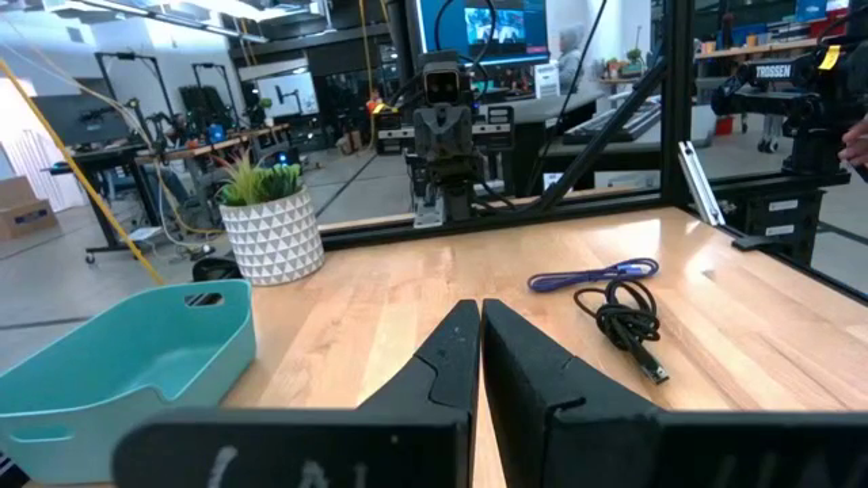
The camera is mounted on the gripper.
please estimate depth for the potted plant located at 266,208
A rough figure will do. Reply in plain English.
Somewhere near 61 cm.
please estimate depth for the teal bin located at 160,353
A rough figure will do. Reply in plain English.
Somewhere near 47 cm.
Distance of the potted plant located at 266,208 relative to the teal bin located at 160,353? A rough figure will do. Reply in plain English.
23 cm
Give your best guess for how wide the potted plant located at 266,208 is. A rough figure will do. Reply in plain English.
Roughly 12 cm.
